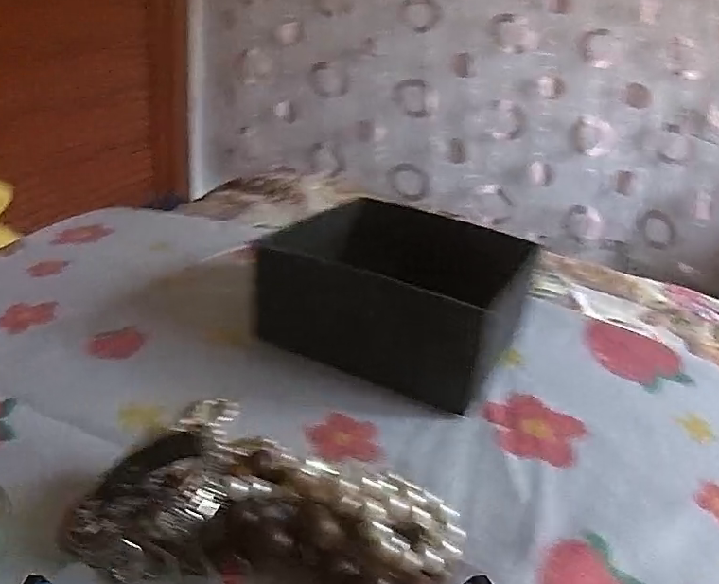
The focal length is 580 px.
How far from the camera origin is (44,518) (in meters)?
0.181

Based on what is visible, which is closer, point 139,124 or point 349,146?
point 139,124

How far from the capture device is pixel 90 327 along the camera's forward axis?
31.4 centimetres

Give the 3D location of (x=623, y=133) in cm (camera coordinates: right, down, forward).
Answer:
(93.3, -59.5, 186.1)

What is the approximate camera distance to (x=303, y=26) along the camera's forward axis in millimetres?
2077

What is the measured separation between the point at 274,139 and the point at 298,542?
2.255 meters

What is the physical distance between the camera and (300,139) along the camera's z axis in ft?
7.429

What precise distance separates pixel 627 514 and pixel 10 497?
26.0 centimetres

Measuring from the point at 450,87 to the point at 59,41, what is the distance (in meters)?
1.391

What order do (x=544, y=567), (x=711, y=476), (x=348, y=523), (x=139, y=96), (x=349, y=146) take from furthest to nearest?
(x=349, y=146) > (x=139, y=96) > (x=711, y=476) > (x=544, y=567) > (x=348, y=523)

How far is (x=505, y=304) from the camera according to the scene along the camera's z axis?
0.272 meters

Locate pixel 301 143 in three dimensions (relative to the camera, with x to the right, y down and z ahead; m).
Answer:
(-0.211, -0.596, 2.267)

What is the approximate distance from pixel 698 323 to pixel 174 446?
123.4 cm

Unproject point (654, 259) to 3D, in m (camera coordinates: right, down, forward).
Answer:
(1.089, -0.174, 1.969)

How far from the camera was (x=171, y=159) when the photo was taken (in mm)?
1423

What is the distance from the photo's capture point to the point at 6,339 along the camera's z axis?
296 mm

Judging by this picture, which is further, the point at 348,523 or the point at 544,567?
the point at 544,567

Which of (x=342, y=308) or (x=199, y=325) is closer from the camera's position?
(x=342, y=308)

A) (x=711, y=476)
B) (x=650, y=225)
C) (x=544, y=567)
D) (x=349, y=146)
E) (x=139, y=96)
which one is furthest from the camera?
(x=349, y=146)

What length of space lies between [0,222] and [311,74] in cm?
148.8

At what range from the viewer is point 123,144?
4.023 feet

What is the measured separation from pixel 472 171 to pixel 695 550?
1.990 meters

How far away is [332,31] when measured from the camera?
6.741 feet
